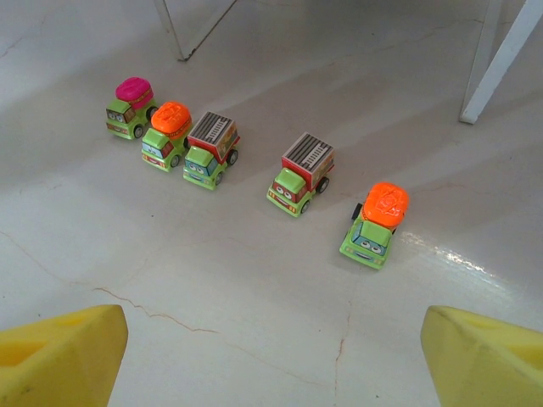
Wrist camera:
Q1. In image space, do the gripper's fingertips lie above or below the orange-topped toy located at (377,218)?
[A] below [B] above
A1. [A]

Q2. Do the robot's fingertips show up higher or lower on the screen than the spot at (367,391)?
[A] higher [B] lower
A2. [A]

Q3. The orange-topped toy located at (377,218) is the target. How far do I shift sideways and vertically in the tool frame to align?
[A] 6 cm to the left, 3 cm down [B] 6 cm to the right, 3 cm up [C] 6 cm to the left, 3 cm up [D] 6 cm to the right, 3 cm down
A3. [D]

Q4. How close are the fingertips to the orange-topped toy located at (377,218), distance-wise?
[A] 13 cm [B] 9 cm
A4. [A]

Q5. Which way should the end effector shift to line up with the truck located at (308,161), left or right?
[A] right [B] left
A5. [A]

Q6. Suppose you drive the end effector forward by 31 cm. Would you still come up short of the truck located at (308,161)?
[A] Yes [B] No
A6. [B]

